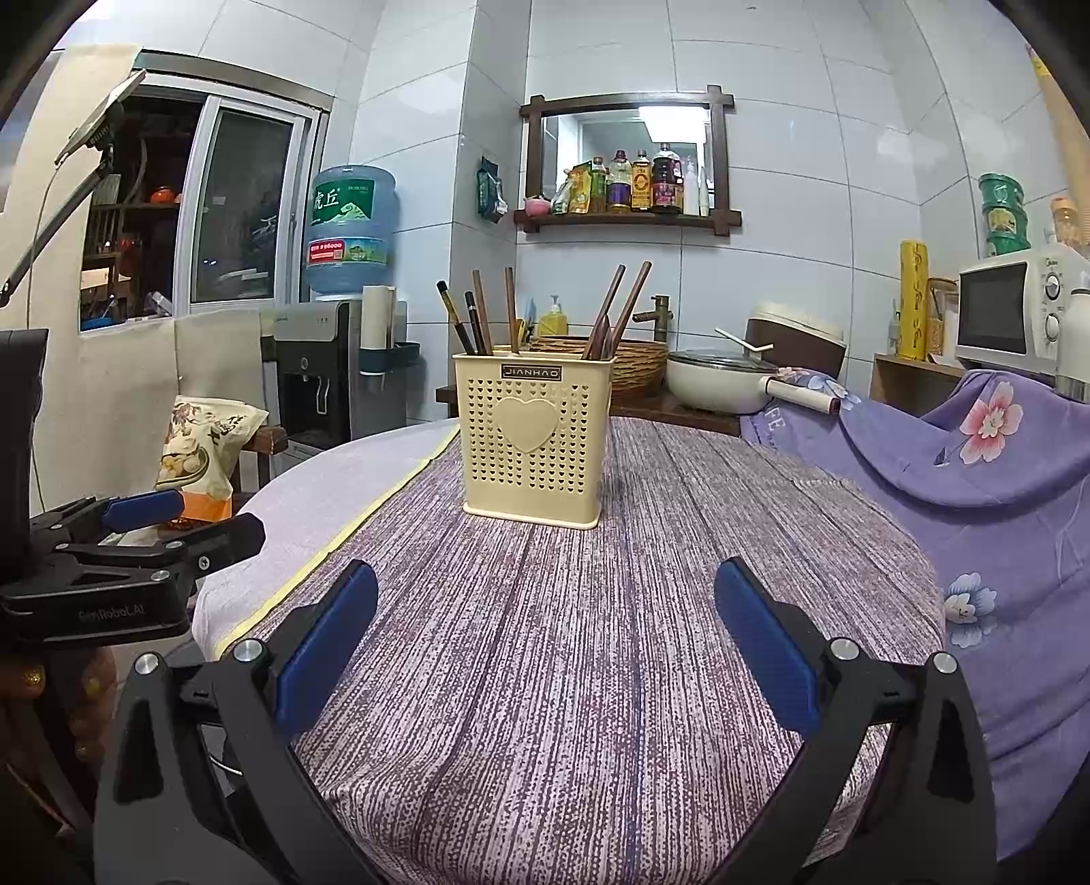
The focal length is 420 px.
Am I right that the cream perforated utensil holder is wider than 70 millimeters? Yep
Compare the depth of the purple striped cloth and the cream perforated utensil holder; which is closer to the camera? purple striped cloth
